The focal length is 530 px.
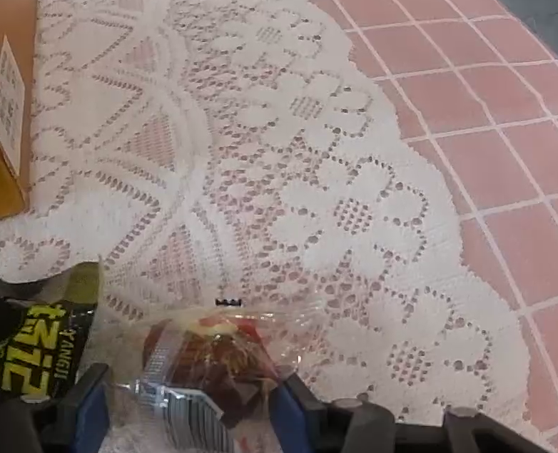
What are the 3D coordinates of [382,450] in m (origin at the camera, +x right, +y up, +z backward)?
(0.017, -0.035, -0.078)

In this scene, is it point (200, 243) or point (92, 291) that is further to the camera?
point (200, 243)

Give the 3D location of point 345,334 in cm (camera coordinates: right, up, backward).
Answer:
(2.3, -3.6, -17.9)

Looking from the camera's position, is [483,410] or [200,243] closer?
[483,410]

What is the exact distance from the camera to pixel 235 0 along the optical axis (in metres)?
0.307

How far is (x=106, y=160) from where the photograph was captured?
225mm

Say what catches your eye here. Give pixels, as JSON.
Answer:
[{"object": "clear-wrapped brown snack", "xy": [212, 363]}, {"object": "white lace cloth", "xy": [201, 92]}]

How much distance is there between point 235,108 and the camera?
24.4cm

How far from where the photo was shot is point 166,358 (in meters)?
0.113

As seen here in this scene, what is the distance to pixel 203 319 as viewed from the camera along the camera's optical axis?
0.401 feet

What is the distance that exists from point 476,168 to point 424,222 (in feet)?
0.139

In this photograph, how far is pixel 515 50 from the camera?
28.6cm

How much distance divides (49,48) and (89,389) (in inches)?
9.72

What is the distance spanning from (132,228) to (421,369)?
0.120 m

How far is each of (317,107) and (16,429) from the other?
202 millimetres

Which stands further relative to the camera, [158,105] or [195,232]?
[158,105]

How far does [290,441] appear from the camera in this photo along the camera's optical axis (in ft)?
0.335

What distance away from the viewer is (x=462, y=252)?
20.0 cm
